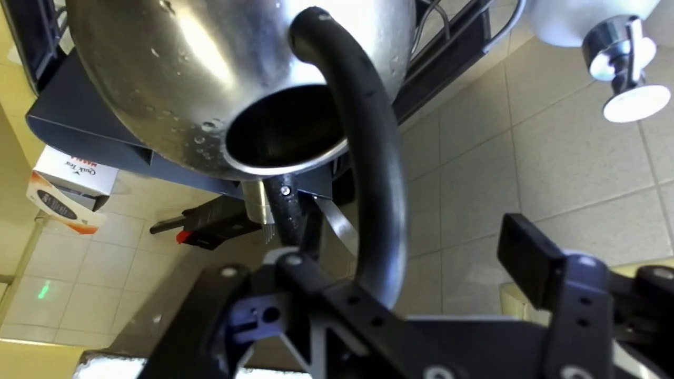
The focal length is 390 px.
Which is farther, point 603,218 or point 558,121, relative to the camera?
point 558,121

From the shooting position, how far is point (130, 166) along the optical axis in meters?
0.41

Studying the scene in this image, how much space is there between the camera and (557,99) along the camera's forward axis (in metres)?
0.36

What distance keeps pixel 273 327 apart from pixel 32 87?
384 mm

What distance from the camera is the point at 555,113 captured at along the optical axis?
1.182 feet

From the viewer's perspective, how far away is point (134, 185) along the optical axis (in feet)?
2.84

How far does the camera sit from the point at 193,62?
15.2 cm

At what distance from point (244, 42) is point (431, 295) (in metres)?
0.37

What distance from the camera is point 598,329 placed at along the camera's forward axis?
0.08 m

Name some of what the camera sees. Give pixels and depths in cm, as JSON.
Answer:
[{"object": "handle", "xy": [376, 173], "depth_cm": 11.8}, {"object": "kettle", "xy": [242, 57], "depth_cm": 15.6}]

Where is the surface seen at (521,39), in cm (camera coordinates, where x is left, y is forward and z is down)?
(-19.5, 41.6, -16.4)

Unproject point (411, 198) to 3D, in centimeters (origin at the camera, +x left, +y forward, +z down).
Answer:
(-9.8, 53.2, 1.0)

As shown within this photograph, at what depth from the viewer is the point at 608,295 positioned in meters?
0.10

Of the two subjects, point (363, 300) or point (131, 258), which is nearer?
point (363, 300)

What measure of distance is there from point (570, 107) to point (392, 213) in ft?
1.02

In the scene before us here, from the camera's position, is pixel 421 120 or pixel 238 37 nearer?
pixel 238 37

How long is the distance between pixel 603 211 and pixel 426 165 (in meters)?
0.25

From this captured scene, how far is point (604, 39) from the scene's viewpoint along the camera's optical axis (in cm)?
21.2
